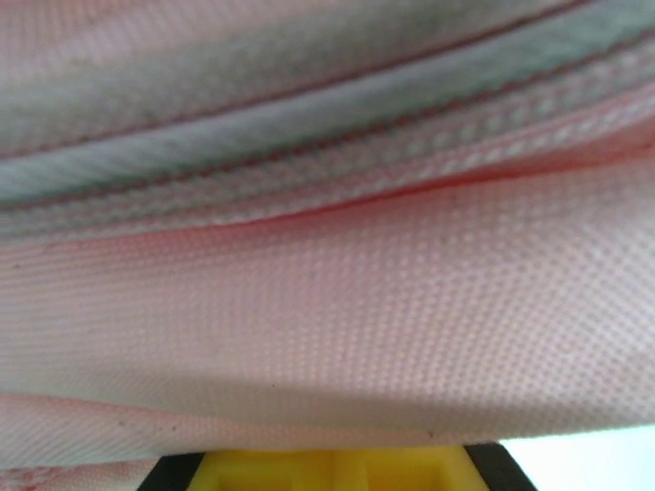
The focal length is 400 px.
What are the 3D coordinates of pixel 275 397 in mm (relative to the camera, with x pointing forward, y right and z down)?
(62, -8, 24)

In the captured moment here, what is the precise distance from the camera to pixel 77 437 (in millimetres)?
73

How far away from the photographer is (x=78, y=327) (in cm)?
6.5

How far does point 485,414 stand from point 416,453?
0.039 feet

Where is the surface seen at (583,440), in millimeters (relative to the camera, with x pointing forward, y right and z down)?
(207, 133, 103)

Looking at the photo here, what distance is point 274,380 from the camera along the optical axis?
0.06 metres

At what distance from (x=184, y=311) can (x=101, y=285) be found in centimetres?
1.5

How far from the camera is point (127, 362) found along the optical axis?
0.214 feet

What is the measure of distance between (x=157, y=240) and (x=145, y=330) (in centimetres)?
1.4

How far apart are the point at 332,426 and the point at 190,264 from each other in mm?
33

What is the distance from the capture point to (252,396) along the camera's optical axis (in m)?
0.06

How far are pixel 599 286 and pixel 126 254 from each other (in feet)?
0.23

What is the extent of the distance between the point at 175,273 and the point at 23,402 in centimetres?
4.2

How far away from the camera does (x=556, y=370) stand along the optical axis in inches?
2.26

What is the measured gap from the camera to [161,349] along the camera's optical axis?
63mm

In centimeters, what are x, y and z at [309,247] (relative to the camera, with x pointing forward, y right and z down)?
(5.9, -0.3, 0.1)

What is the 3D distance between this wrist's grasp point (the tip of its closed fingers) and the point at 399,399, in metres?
0.04

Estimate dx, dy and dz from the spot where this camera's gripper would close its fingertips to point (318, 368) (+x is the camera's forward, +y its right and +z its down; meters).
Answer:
(-0.034, -0.003, -0.016)

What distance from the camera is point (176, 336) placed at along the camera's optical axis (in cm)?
6.2

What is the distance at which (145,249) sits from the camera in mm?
64

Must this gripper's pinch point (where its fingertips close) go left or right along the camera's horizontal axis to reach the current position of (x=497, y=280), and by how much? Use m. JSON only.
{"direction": "right", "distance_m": 0.022}
